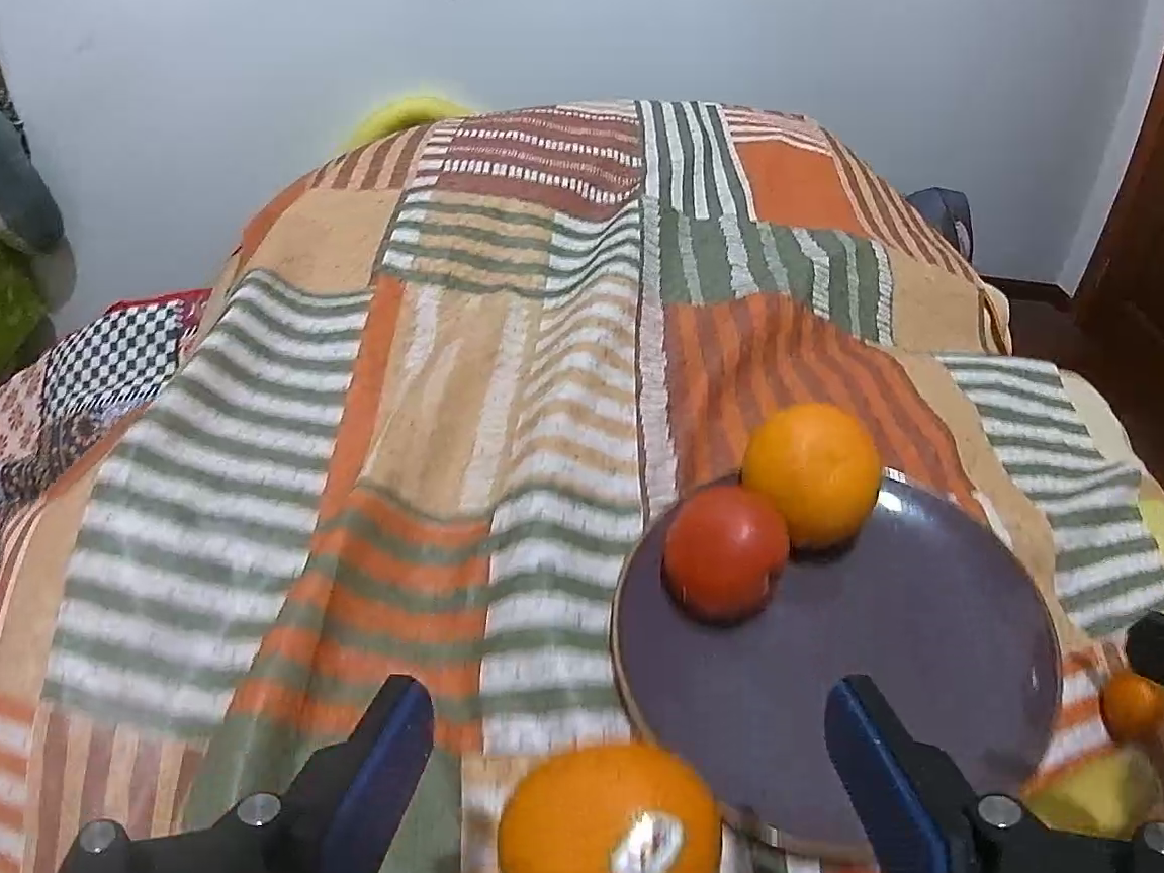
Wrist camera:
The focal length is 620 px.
- Can you tell me if the stickered orange at [608, 844] is right or left of the dark purple plate at [892, 666] in this shot?
- left
- Imagine the robot picked up the dark purple plate at [892, 666] and placed it at the stickered orange at [608, 844]. Would it have moved the object closer to the camera or farther from the camera?
- closer
- With fingers that open to 60 mm, is the red tomato at [723, 547] narrow enough for the gripper to close around it? Write 1 for yes and 0 for no.
- 1
- Suppose the stickered orange at [608, 844] doesn't move. Would the red tomato at [723, 547] have to travel farther from the camera or closer to the camera to reach it?
- closer
